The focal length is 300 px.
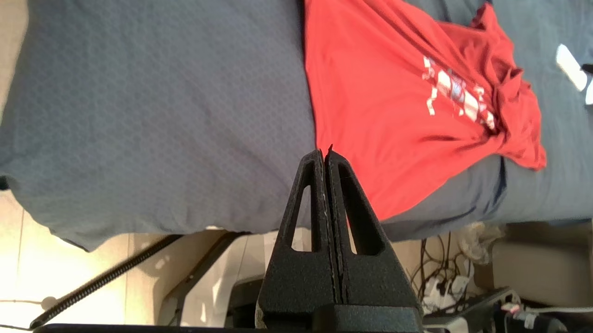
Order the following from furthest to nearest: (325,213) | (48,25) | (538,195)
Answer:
(538,195)
(48,25)
(325,213)

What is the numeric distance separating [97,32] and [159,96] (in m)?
0.065

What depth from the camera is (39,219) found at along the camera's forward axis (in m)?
0.286

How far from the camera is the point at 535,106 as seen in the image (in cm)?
60.3

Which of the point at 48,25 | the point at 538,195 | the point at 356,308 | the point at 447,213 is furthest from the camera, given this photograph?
the point at 538,195

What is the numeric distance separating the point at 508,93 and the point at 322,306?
628 millimetres

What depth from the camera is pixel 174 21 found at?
0.845 ft

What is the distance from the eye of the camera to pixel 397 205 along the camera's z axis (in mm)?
438

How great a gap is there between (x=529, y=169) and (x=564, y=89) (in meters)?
0.350

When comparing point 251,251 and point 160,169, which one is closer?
point 160,169

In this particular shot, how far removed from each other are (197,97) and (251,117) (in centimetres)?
5.4

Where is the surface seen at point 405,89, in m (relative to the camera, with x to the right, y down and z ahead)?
(0.148, -0.113, 0.413)

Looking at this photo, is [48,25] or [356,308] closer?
[356,308]

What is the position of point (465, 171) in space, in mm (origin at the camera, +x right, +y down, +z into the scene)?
(291, -1, 521)

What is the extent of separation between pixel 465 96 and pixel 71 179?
53.0 centimetres

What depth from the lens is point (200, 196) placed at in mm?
303

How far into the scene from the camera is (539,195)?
0.708 metres

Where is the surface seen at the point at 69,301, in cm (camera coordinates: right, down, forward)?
(-51.6, 29.4, 67.8)

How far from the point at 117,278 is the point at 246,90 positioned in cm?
68.1

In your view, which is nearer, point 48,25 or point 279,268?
point 279,268

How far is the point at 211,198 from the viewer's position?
310 mm

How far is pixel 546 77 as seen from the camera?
749 mm

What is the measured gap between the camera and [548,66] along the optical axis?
0.760m
